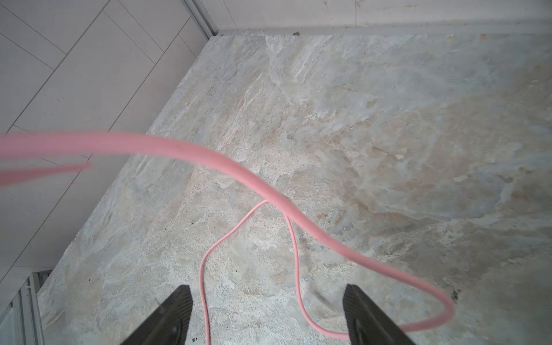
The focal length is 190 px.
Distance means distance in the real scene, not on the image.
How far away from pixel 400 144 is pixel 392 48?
0.475 ft

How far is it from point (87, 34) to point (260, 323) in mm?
588

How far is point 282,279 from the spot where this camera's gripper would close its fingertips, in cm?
14.1

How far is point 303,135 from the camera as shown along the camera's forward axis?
0.923ft

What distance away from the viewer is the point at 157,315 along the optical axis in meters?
0.072

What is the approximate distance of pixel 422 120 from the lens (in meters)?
0.221

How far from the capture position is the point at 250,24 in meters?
0.462

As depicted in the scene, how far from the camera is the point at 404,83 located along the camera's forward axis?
246 millimetres

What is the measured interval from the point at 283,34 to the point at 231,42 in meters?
0.133

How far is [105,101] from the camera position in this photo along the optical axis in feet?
1.480

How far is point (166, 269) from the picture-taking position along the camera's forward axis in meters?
0.301

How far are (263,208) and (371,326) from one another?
20.5 cm

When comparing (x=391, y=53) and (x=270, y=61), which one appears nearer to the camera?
(x=391, y=53)

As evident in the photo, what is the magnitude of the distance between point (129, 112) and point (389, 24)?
0.572 meters

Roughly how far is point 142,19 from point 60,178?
1.270 ft

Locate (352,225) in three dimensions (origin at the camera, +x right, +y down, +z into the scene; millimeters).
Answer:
(95, 41, 213)

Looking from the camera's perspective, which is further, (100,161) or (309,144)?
(100,161)

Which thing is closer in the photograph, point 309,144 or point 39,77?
point 309,144

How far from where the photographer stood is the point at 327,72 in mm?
303

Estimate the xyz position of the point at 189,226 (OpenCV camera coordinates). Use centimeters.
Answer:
(-12.3, 6.1, 31.2)

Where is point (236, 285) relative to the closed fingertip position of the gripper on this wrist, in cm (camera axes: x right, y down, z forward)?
(-3.6, 6.7, 15.1)

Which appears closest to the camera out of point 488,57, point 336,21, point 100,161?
point 488,57

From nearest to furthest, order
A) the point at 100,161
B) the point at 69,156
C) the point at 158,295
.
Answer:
the point at 158,295 < the point at 69,156 < the point at 100,161

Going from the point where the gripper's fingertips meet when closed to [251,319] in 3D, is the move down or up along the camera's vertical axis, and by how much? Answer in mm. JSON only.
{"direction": "down", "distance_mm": 93}

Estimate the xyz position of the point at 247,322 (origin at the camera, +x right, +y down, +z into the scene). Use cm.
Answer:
(-2.1, 14.8, 22.4)

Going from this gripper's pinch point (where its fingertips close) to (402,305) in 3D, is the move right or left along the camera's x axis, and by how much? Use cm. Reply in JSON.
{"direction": "right", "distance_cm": 12.4}

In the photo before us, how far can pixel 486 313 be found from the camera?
5.98 inches
